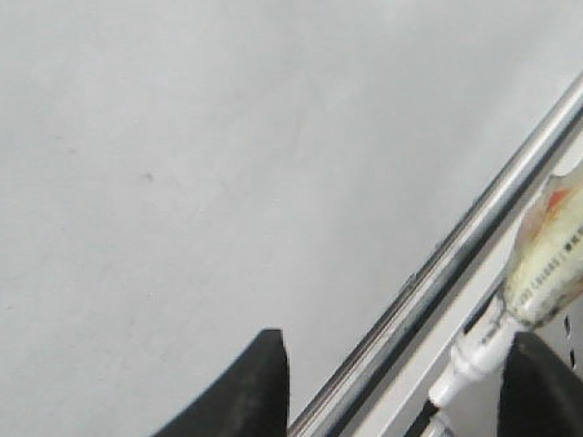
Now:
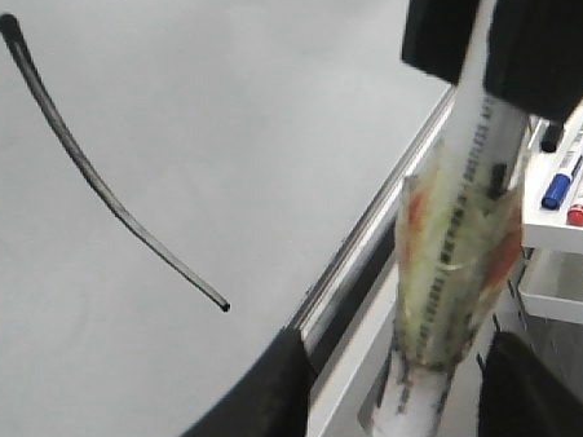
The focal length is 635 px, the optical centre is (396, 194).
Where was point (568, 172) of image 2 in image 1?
out of view
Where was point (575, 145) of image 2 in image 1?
out of view
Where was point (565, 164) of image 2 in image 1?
out of view
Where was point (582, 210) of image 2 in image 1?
out of view
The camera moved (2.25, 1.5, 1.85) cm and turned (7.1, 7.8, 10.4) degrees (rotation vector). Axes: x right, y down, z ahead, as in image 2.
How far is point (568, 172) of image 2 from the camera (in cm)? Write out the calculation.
Same point in image 1: out of view, so can't triangulate
Estimated depth: about 52.9 cm
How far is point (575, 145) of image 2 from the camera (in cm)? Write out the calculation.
Same point in image 1: out of view, so can't triangulate
Estimated depth: about 55.7 cm
